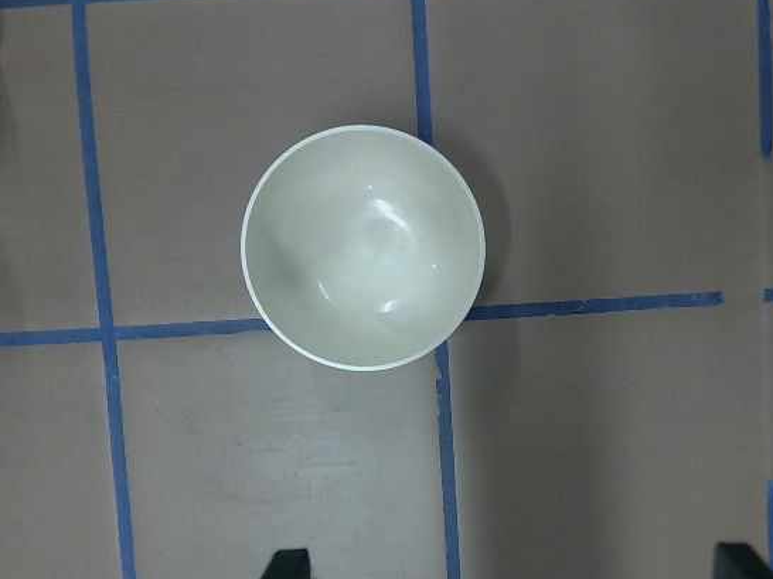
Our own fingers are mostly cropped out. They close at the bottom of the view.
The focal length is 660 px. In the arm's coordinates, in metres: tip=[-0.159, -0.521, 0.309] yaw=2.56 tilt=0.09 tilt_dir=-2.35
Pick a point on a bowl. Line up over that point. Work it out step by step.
Bowl: at (363, 232)
Going straight down, the gripper lands at: (470, 390)
Offset right in the image ≈ -0.074 m
Offset up in the image ≈ 0.115 m
Image right, in the arm's axes = (cos(yaw), sin(yaw)) = (cos(2.56), sin(2.56)) = (-0.836, 0.549)
Image up, in the arm's axes = (-sin(yaw), cos(yaw)) = (-0.549, -0.836)
Move = offset right * image right + offset up * image up = -0.074 * (-0.836, 0.549) + 0.115 * (-0.549, -0.836) = (-0.001, -0.137) m
New position = tip + move = (-0.159, -0.521) + (-0.001, -0.137) = (-0.160, -0.658) m
Distance to move = sqrt((-0.001)^2 + (-0.137)^2) = 0.137 m
Lined up already (within 0.02 m)? 0.137 >= 0.02, so no
